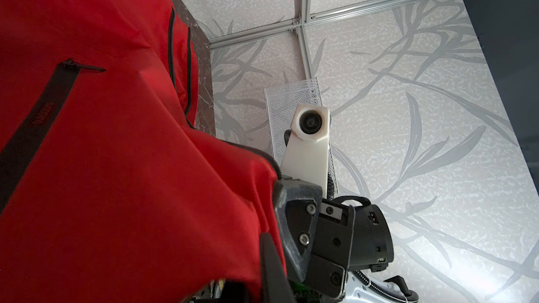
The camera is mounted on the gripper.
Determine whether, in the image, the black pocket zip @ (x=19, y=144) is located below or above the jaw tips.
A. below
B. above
B
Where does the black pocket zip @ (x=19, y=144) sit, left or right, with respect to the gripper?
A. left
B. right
A
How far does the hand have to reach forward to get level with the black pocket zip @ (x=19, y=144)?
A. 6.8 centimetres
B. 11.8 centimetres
A
